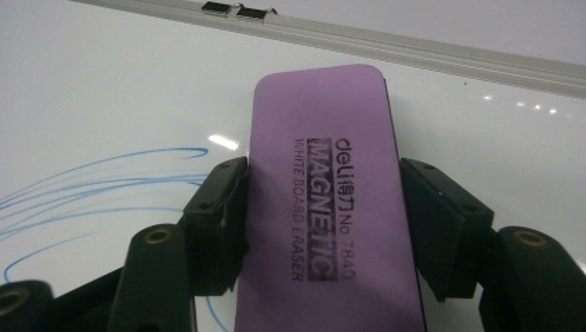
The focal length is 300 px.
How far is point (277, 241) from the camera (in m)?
0.080
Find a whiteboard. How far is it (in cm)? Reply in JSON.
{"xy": [127, 85], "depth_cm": 17.1}
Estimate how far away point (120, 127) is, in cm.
15.8
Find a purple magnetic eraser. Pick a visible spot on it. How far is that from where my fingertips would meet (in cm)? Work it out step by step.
Where the fingertips would meet: pixel (316, 183), depth ~ 11.2 cm
Purple magnetic eraser: pixel (328, 275), depth ~ 7.5 cm
Ahead = object depth - fingertip depth = 7.5 - 11.2 = -3.7 cm
Right of the fingertips ~ 0.0 cm
Down from the fingertips ~ 2.1 cm
Straight-line distance = sqrt(ahead**2 + right**2 + down**2) = sqrt((-3.7)**2 + 0.0**2 + 2.1**2) = 4.3 cm
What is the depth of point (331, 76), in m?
0.098
